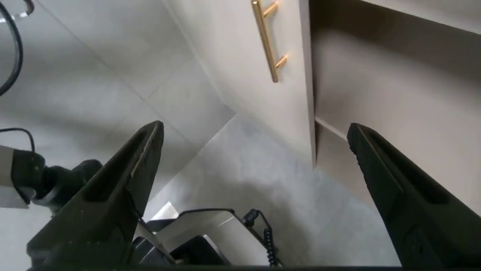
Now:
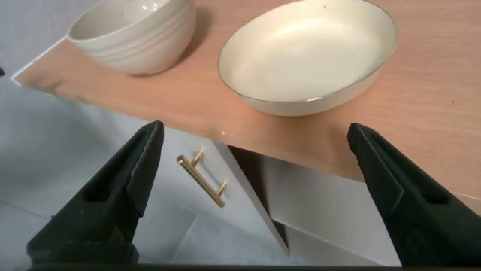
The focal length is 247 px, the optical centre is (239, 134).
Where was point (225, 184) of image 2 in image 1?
[285, 59]
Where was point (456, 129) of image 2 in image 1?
out of view
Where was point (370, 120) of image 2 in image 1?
out of view
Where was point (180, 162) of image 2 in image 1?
[254, 5]
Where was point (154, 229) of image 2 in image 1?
[195, 114]
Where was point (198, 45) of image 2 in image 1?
out of view
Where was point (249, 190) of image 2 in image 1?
[308, 71]
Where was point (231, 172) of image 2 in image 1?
[301, 37]
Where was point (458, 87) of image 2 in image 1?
out of view
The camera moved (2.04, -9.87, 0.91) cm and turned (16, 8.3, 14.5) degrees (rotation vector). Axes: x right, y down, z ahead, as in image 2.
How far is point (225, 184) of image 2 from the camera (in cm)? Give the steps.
Same point in image 1: (285, 59)
Lens distortion: small
Without the rotation = (285, 59) rotated by (-16, -8.3, -14.5) degrees = (237, 126)
Parallax in y = 126 - 184 = -58 px
Pixels from centre = 126 - 134 = -8 px
Depth = (focal length · move down - pixels from centre · move ahead) / parallax = (247 · (-9.87) - (-8) · 0.91) / (-58) = (-2437.89 - (-7.28)) / (-58) = -2430.61 / (-58) = 41.9 cm
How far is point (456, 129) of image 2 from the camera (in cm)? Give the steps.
Same point in image 1: out of view, so can't triangulate
Estimated depth ≈ 14.0 cm
